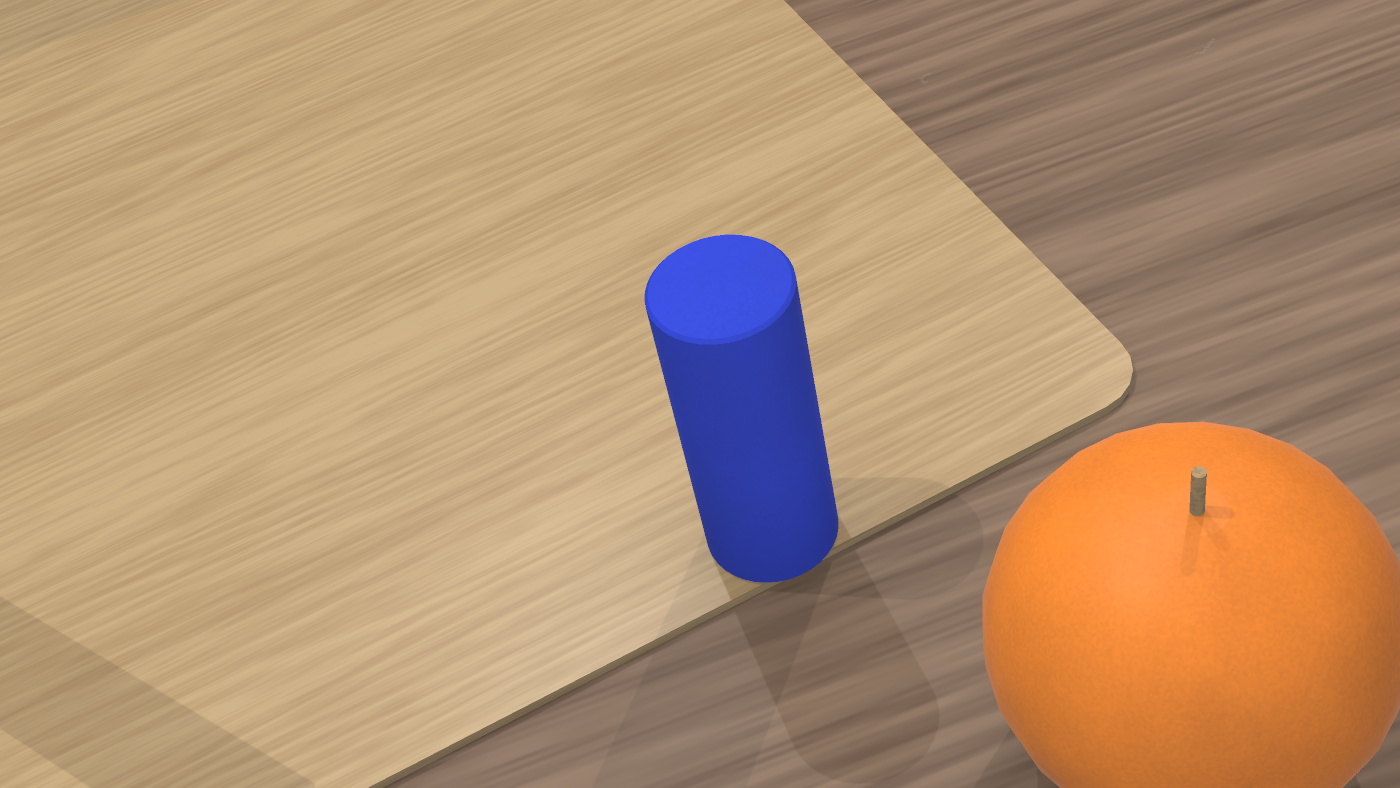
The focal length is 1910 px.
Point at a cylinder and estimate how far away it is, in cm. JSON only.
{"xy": [745, 404], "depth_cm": 36.2}
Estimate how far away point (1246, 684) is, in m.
0.31
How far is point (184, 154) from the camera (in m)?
0.54
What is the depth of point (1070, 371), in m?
0.43
